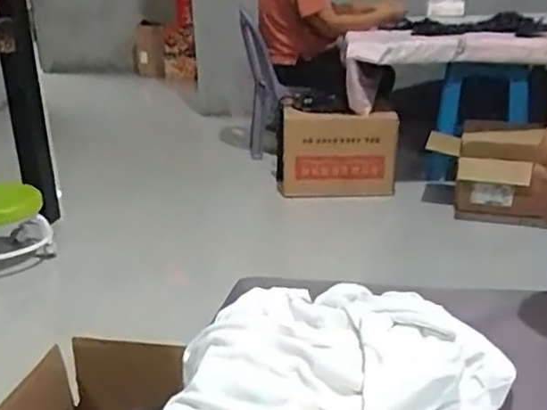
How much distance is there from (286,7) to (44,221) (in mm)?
1230

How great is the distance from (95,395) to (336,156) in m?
1.347

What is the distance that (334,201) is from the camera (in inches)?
86.77

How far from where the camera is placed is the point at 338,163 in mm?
2120

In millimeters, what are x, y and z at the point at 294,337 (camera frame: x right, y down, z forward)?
(15, 97, 454)

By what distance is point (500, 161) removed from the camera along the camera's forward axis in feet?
6.322

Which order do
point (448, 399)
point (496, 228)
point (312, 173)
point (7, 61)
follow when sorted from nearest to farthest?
point (448, 399), point (7, 61), point (496, 228), point (312, 173)

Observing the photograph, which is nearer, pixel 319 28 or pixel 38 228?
pixel 38 228

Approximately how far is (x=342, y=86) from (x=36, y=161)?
1.003m

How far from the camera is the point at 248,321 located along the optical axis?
0.486 metres

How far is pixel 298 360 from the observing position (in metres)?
0.440

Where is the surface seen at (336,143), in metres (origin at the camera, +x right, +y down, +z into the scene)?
(0.213, -0.205, 2.085)

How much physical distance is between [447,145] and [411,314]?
1477 millimetres

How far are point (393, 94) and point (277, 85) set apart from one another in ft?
2.061

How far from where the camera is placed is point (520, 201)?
180.9cm

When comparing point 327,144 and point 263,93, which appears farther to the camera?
point 263,93

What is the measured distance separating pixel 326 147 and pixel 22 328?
118.7 centimetres

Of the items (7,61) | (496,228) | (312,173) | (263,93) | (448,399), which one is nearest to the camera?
(448,399)

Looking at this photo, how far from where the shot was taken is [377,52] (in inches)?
72.53

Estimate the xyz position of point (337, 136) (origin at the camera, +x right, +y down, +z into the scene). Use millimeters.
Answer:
(212, -226, 2051)

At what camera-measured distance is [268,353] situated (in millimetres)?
452

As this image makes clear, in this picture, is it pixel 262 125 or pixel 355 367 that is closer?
pixel 355 367

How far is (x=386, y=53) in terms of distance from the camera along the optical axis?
186.7 cm
